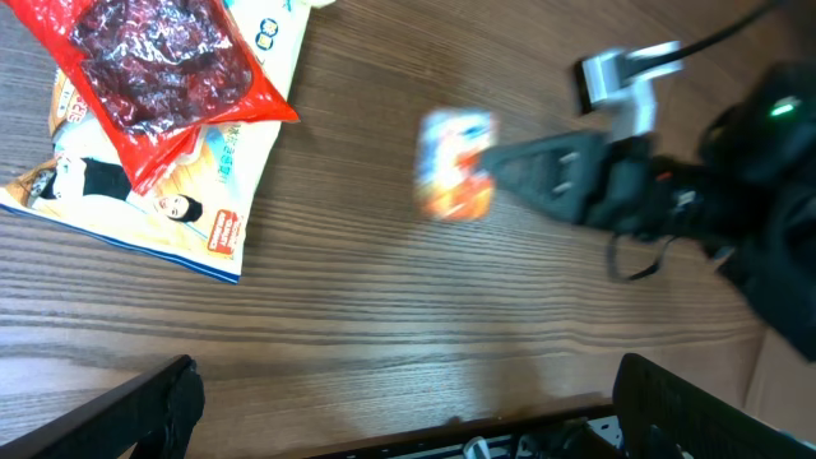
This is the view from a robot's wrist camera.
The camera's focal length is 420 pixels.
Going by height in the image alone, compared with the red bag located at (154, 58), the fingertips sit lower.
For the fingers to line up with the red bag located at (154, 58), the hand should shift 13.6 cm left.
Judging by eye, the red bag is 22.2 cm from the camera.
